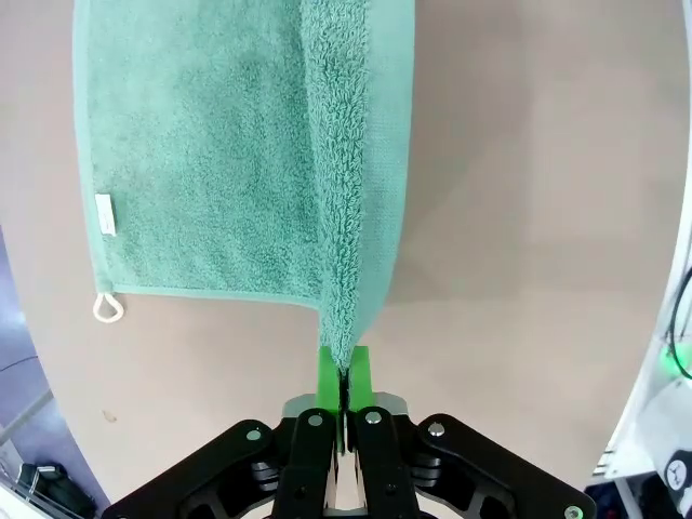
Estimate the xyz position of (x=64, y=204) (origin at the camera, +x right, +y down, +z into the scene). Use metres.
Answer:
(-0.238, -0.053, 0.271)

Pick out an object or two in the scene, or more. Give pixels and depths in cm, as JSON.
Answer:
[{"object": "towel", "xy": [205, 151], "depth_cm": 23.5}]

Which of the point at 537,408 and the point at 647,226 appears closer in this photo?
the point at 647,226

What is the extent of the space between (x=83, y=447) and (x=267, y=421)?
310mm

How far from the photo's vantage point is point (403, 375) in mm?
270

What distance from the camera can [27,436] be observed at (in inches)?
79.37

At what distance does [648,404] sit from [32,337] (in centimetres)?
76.3

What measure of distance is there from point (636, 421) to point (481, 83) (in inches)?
19.32

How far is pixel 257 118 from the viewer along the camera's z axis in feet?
0.731

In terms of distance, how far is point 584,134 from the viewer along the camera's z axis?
19.4 cm

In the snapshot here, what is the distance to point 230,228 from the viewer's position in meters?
0.251

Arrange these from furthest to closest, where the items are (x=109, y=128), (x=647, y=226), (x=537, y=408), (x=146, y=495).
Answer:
(x=537, y=408) → (x=109, y=128) → (x=647, y=226) → (x=146, y=495)

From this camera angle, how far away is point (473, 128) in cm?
20.6

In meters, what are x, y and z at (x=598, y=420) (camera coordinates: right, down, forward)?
(0.209, 0.126, 0.259)

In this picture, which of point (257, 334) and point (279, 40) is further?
point (257, 334)

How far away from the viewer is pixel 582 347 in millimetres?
240

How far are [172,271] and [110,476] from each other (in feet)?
1.184

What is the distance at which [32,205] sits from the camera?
10.97 inches
